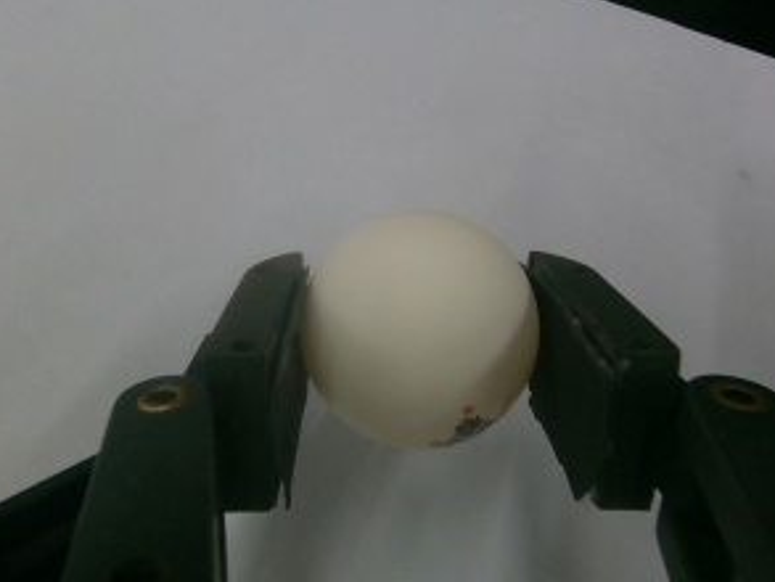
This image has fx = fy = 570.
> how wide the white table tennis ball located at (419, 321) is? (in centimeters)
It measures about 3.3 centimeters.
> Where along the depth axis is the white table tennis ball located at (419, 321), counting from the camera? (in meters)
Close to 0.068 meters.
